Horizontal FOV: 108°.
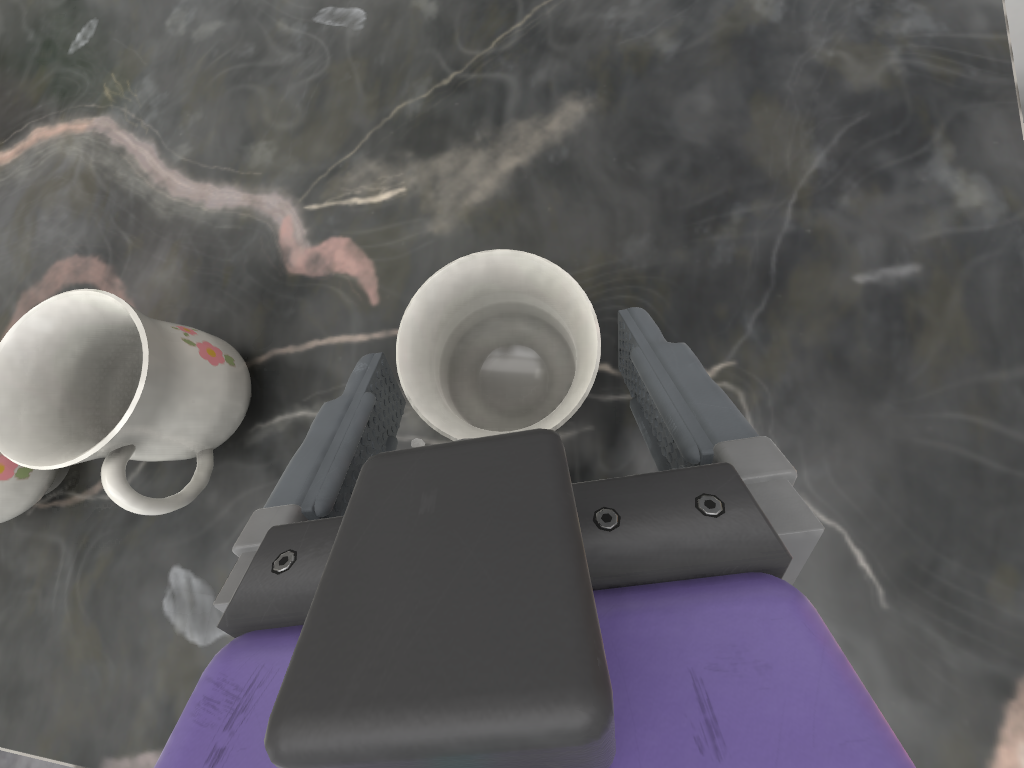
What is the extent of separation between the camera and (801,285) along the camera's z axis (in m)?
0.183

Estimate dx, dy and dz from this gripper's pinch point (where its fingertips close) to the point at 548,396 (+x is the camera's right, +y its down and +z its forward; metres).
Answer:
(0.021, 0.016, 0.021)

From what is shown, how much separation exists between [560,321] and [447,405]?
59mm

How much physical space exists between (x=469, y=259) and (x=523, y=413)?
7.9 centimetres

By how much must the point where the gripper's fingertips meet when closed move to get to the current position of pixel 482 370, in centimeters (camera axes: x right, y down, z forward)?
(-1.1, 0.4, 2.9)

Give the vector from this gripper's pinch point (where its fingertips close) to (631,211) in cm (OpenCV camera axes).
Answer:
(6.7, -8.2, 4.2)

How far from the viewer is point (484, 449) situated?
5.5cm

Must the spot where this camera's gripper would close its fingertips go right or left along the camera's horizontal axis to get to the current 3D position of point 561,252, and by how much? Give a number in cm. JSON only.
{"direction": "right", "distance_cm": 3.0}

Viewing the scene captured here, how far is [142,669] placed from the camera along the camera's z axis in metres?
0.183

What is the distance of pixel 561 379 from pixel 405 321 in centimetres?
7.9

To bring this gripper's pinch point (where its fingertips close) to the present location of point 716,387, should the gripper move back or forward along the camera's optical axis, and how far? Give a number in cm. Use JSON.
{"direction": "back", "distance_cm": 5.7}

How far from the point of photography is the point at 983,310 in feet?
0.566

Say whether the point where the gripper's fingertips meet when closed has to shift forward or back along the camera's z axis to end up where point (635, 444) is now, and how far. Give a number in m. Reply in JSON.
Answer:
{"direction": "forward", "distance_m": 0.020}

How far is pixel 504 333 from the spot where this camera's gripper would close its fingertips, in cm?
3.0

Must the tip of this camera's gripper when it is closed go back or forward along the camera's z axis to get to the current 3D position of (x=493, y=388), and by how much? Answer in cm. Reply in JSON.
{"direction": "forward", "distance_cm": 2.7}

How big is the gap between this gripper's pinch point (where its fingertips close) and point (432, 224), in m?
0.104

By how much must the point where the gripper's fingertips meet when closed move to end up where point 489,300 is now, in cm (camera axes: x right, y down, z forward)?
(-0.6, -2.5, 0.1)

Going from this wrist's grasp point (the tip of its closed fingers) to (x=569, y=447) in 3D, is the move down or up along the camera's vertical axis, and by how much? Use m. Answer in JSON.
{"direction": "down", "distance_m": 0.041}

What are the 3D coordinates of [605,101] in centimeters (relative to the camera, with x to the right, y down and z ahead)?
(5.3, -16.1, 21.3)

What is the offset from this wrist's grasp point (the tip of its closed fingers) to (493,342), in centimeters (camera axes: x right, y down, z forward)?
(-0.6, -1.0, 2.8)
